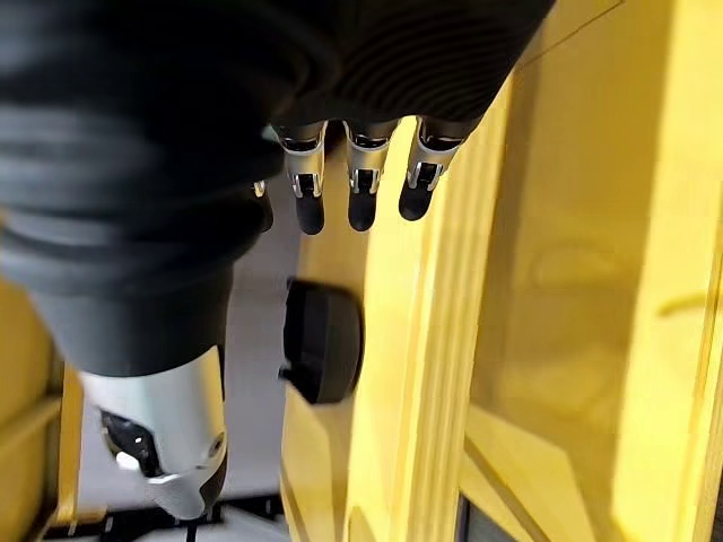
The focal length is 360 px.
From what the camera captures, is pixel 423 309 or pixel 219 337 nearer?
pixel 219 337

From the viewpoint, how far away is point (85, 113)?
0.042 meters

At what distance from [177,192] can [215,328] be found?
0.027 meters

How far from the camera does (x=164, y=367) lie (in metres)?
0.063

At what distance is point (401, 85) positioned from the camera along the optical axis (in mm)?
71

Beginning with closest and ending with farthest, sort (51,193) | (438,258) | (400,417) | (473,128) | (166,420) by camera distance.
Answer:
(51,193) < (166,420) < (473,128) < (438,258) < (400,417)

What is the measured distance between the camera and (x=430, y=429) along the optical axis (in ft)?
0.720

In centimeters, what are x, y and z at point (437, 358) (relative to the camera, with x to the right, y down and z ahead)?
(5.7, 4.3, 21.5)

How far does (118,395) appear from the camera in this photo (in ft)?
0.211

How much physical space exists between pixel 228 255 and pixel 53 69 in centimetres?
3.0

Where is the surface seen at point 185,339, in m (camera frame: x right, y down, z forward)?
(-0.028, 0.009, 0.063)

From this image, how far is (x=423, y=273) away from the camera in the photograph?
0.712ft

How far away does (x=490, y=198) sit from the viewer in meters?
0.214

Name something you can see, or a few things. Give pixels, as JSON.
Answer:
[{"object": "yellow shelf", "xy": [565, 283]}]

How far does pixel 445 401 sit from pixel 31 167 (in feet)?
0.718

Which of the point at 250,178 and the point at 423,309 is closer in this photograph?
the point at 250,178

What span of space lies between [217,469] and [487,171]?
0.673ft

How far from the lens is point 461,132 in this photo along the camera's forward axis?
0.110 m
